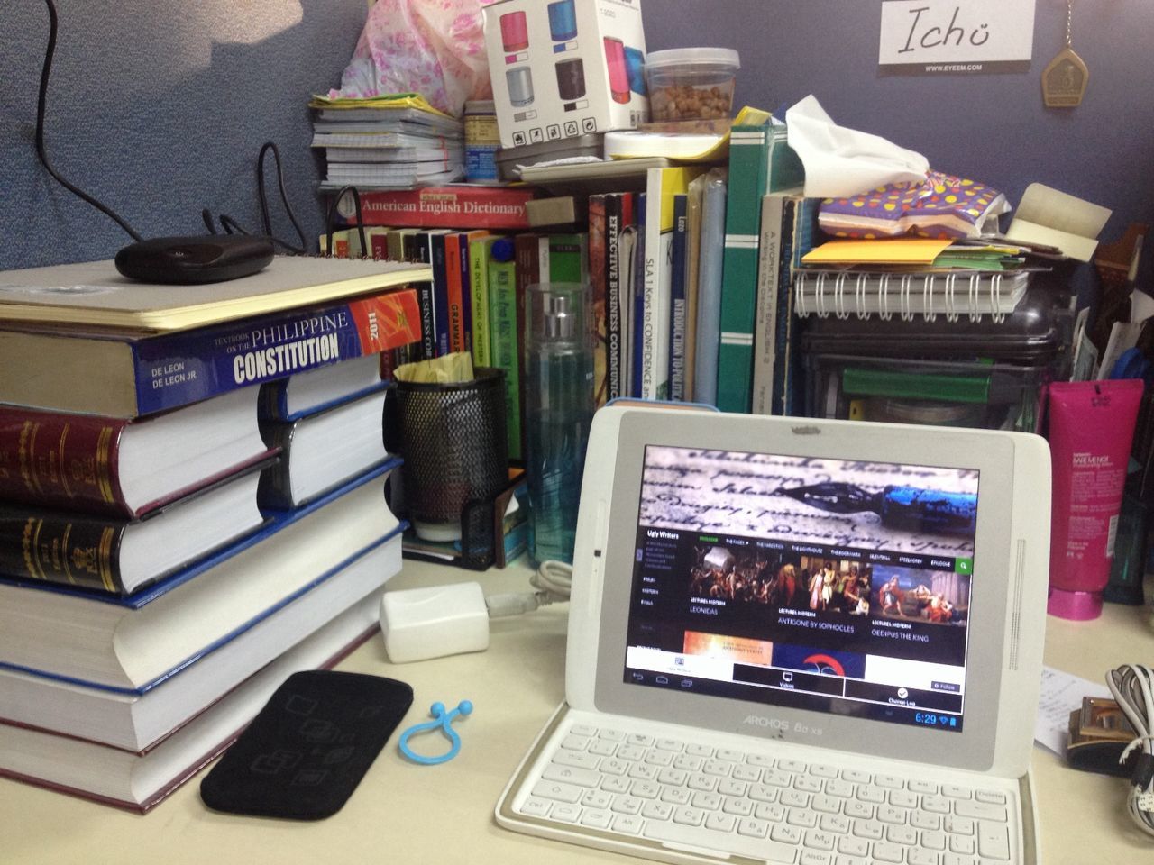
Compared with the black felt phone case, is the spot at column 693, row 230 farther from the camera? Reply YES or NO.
YES
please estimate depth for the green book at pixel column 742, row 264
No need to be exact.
99 centimeters
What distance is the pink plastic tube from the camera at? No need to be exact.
94 centimeters
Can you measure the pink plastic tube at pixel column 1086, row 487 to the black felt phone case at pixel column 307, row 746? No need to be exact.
57 centimeters
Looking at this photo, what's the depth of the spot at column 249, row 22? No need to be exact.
106 centimeters
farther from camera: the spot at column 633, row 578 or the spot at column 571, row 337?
The spot at column 571, row 337
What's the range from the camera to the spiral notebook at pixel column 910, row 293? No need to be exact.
93 centimeters
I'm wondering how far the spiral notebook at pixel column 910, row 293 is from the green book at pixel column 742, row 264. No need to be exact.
13 centimeters
